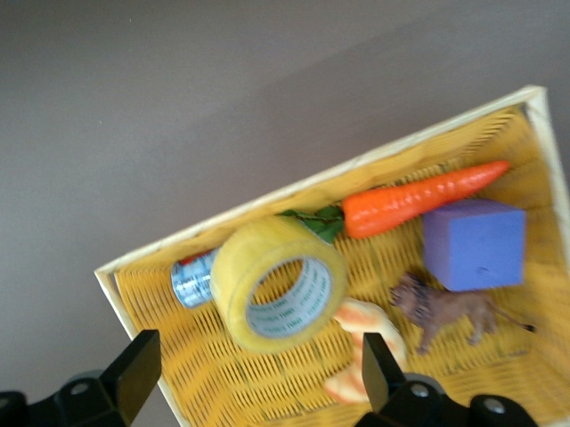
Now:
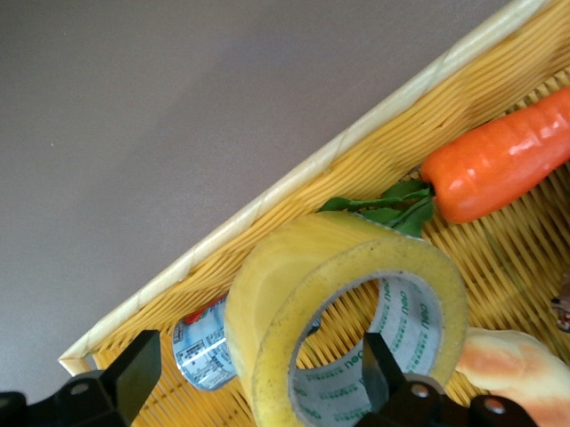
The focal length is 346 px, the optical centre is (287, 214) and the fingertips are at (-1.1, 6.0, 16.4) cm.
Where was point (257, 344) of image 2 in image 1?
[235, 282]
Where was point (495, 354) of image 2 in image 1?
[357, 313]
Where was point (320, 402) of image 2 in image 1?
[257, 321]
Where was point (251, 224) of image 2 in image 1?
[240, 216]
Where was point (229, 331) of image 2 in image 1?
[215, 273]
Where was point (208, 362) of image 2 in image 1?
[194, 290]
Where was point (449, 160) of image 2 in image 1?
[354, 204]
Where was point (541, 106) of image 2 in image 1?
[403, 188]
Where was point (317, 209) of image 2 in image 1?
[279, 213]
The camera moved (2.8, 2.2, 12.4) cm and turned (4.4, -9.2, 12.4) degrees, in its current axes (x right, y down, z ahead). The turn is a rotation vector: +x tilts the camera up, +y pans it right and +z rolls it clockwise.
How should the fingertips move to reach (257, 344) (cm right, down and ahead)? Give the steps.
Same point in image 1: (235, 282)
Lens distortion: small
Without the rotation = (235, 282) rotated by (-4.4, 9.2, -12.4) degrees = (309, 313)
Shift in x = 309 - 257 = 52 px
Pixels from centre = 309 - 287 = 22 px
Depth = (focal length · move right - pixels from centre · move ahead) / shift = (346 · 2.8 - 22 · 12.4) / 52 = (968.8 - 272.8) / 52 = 696 / 52 = 13.4 cm
Right of the camera = (x - centre x) · depth / focal length = (257 - 287) · 13.4 / 346 = -1.2 cm
Down from the camera = (y - centre y) · depth / focal length = (344 - 214) · 13.4 / 346 = 5.0 cm
From the fingertips = (right, down, depth) - fingertips = (-1.2, 5.0, 13.4) - (-1.1, 6.0, 16.4) = (-0.1, -1.0, -3.0) cm
If I closed now, would that point be between the fingertips? maybe
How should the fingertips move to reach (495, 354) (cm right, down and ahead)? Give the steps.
Same point in image 1: (357, 313)
Lens distortion: small
Without the rotation = (357, 313) rotated by (-4.4, 9.2, -12.4) degrees = (444, 323)
Shift in x = 444 - 495 = -51 px
Pixels from centre = 444 - 287 = 157 px
Depth = (focal length · move right - pixels from centre · move ahead) / shift = (346 · 2.8 - 157 · 12.4) / (-51) = (968.8 - 1946.8) / (-51) = -978 / (-51) = 19.2 cm
Right of the camera ≈ 11.7 cm
Down from the camera ≈ 7.9 cm
From the fingertips = (right, down, depth) - fingertips = (11.7, 7.9, 19.2) - (-1.1, 6.0, 16.4) = (12.8, 1.9, 2.8) cm
If I closed now, would that point be between the fingertips? no
